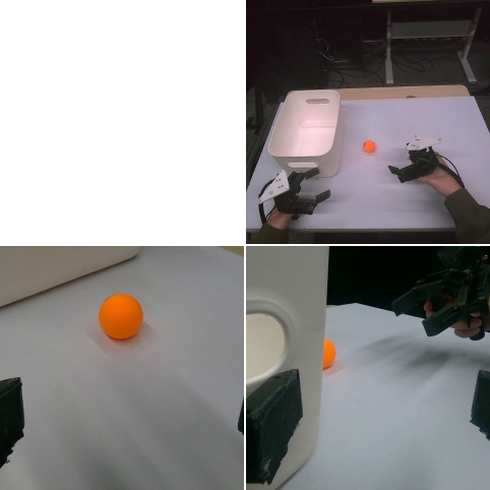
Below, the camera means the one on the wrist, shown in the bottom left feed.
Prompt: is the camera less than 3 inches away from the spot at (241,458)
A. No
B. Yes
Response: A.

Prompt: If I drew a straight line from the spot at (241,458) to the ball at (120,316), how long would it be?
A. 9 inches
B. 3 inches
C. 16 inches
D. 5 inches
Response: D.

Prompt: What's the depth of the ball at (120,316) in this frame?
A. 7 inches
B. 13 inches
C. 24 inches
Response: A.

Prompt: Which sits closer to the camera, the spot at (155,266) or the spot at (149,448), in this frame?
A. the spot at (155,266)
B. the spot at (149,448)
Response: B.

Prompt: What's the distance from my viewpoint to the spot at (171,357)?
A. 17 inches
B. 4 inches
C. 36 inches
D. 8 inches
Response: D.

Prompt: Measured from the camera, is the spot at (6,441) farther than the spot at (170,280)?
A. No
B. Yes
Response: A.

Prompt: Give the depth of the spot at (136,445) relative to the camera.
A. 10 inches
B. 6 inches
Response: B.

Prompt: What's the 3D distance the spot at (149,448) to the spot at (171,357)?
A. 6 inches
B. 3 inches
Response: B.

